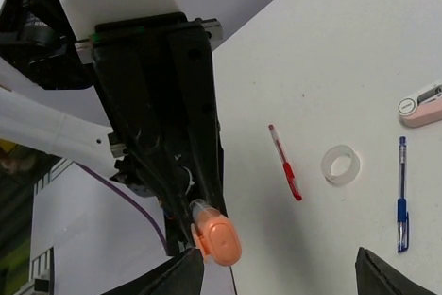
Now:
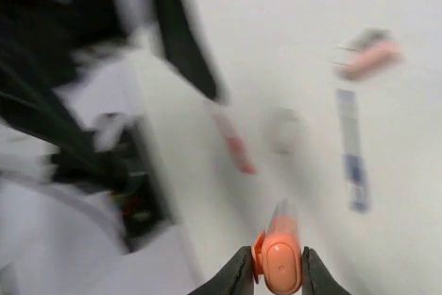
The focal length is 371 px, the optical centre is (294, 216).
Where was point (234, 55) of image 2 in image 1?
[300, 88]
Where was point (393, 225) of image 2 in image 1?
[434, 271]
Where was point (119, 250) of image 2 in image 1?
[166, 251]
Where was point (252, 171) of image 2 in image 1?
[303, 198]
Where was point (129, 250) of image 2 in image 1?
[174, 252]
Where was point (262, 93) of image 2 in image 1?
[322, 126]
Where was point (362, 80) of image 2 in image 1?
[420, 129]
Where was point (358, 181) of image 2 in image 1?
[405, 223]
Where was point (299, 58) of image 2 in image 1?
[363, 100]
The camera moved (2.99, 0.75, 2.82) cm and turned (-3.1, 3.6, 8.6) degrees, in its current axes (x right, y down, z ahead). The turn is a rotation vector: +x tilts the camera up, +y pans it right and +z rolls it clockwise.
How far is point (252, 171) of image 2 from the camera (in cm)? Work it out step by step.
Match in image 1: (303, 198)
Lens distortion: small
Without the rotation = (303, 198) rotated by (3.1, -3.6, -8.6) degrees = (275, 178)
Shift in x = 275 - 252 = 23 px
Pixels from centre = 275 - 294 = -19 px
Depth = (focal length * move right - pixels from centre * move ahead) / shift = (371 * 2.99 - (-19) * 2.82) / 23 = (1109.29 - (-53.58)) / 23 = 1162.87 / 23 = 50.6 cm
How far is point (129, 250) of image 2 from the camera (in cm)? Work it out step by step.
Match in image 1: (174, 252)
Lens distortion: small
Without the rotation = (174, 252) rotated by (3.1, -3.6, -8.6) degrees = (154, 252)
Shift in x = 154 - 129 = 25 px
Pixels from centre = 154 - 294 = -140 px
Depth = (focal length * move right - pixels from centre * move ahead) / shift = (371 * 2.99 - (-140) * 2.82) / 25 = (1109.29 - (-394.8)) / 25 = 1504.09 / 25 = 60.2 cm
